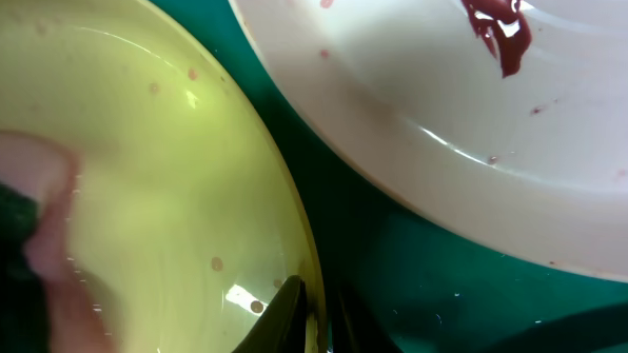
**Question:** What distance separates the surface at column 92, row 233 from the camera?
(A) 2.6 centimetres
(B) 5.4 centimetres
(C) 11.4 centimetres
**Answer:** (C)

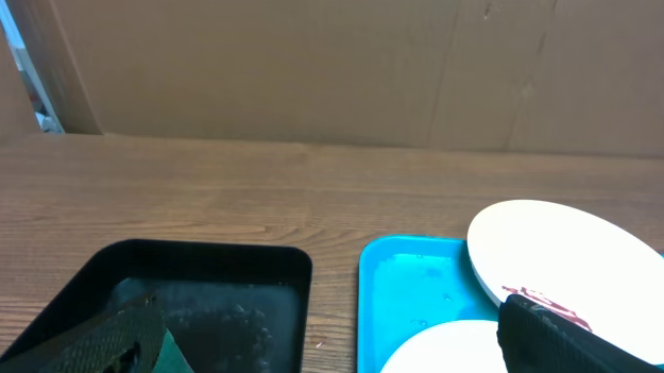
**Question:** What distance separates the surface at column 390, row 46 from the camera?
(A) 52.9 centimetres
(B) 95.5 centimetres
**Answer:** (A)

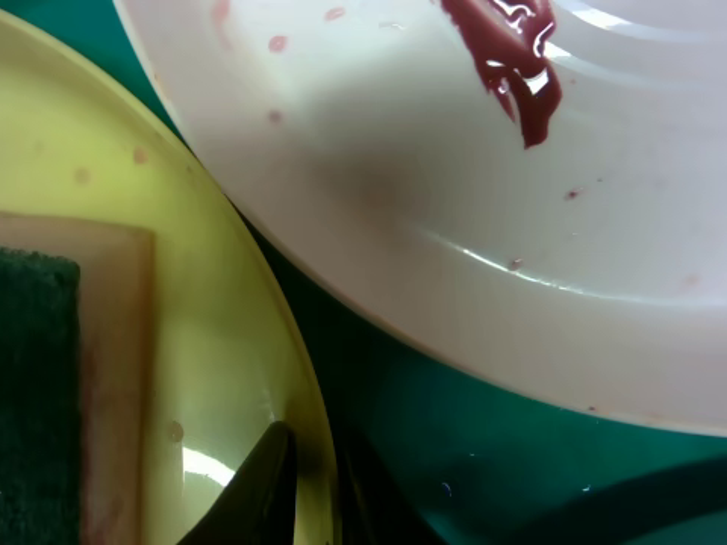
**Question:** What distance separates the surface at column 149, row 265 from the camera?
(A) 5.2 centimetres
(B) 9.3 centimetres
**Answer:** (B)

